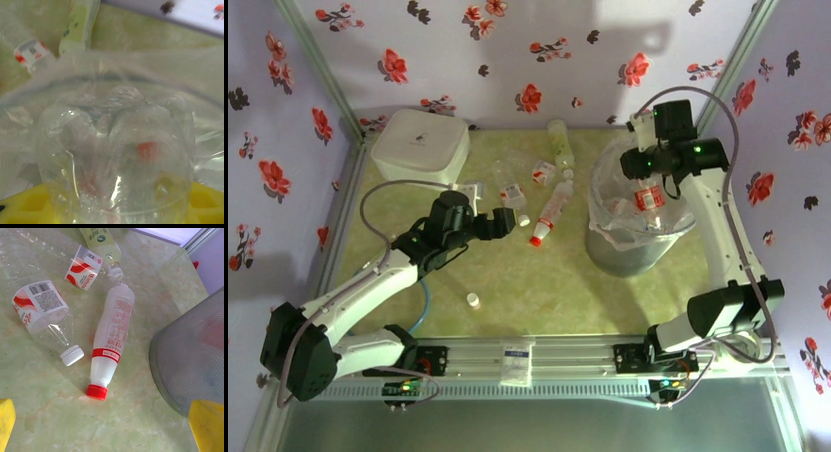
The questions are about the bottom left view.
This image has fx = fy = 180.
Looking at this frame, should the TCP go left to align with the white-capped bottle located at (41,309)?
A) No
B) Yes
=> B
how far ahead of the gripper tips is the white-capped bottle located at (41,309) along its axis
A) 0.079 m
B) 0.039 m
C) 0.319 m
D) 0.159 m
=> D
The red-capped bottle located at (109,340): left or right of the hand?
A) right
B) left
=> A
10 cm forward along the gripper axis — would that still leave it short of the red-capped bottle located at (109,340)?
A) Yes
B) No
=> A
